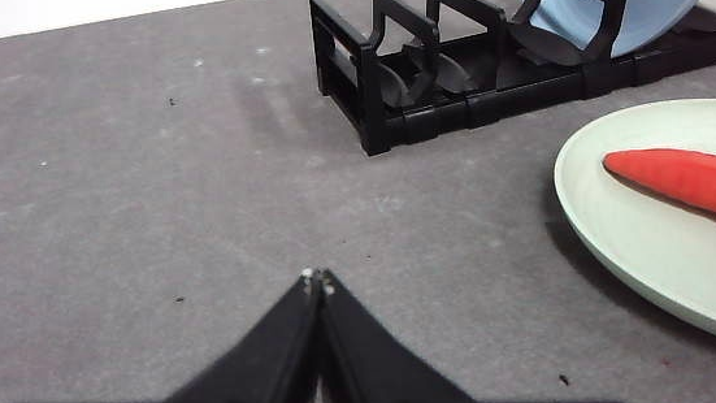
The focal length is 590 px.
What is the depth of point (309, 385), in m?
0.111
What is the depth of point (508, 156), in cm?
37.9
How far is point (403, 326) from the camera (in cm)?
27.0
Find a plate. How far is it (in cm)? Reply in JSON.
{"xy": [662, 247], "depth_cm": 29.2}
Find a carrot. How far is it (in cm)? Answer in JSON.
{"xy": [688, 177], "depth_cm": 30.6}
